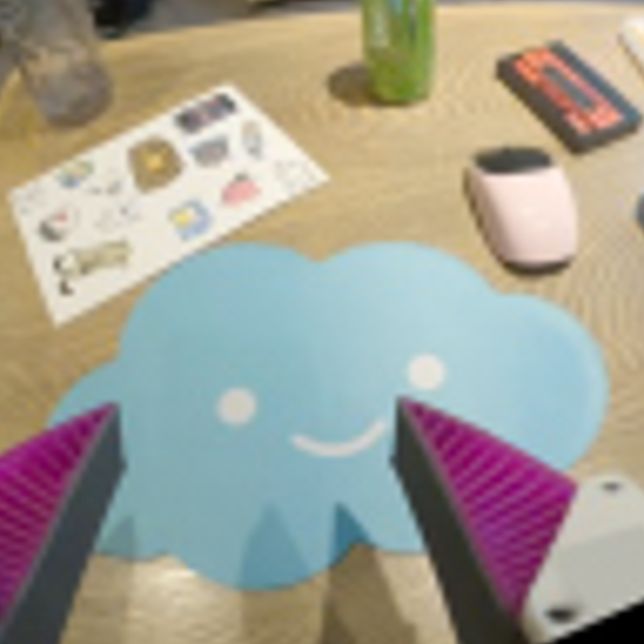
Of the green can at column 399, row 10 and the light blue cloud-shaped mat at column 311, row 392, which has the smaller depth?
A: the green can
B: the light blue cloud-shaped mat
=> B
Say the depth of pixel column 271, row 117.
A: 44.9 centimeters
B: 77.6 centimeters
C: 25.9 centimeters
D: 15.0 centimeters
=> A
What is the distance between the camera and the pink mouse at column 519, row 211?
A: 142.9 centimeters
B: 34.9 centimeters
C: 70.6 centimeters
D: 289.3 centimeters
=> B
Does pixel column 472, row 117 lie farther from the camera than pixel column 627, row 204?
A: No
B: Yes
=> B
